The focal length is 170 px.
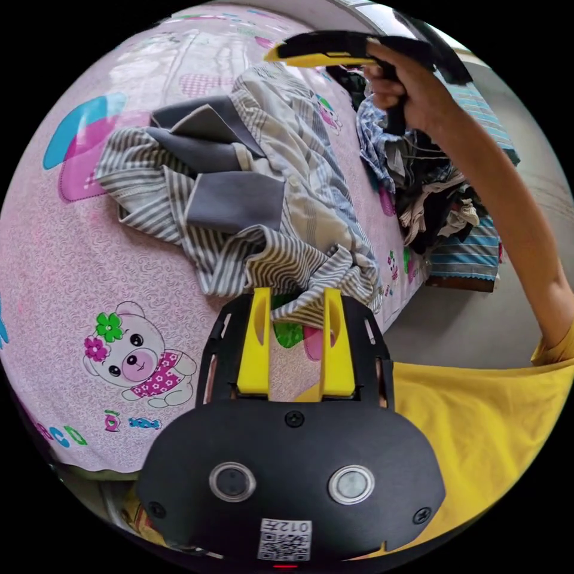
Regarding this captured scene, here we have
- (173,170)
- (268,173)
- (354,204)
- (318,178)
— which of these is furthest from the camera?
(354,204)

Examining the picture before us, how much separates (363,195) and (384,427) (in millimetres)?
589

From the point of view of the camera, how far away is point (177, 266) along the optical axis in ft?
0.597

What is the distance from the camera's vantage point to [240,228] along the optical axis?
18.0 centimetres

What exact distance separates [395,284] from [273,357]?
663mm

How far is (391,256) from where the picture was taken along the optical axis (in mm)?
630

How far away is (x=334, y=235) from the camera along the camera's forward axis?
29.8cm

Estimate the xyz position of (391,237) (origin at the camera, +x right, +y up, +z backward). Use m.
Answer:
(0.444, 0.235, -0.626)

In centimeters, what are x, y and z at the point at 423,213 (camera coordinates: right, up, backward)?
(68.1, 40.0, -63.1)

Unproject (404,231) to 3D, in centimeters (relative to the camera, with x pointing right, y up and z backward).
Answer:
(62.4, 32.7, -75.0)

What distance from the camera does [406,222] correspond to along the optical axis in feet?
2.211

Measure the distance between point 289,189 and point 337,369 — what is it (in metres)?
0.258

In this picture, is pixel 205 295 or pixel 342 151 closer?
pixel 205 295

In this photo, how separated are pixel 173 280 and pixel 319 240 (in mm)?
244

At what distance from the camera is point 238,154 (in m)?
0.166

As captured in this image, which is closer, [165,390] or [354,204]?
[165,390]

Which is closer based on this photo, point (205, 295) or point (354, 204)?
point (205, 295)

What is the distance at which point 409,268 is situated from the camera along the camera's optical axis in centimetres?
82.8

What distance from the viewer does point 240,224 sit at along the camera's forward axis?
0.586 ft

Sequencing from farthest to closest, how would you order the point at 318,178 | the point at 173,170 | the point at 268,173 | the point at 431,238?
the point at 431,238, the point at 318,178, the point at 268,173, the point at 173,170

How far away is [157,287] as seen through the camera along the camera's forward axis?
0.168 meters

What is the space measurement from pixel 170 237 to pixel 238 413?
207 millimetres

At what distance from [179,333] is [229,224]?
0.152 meters
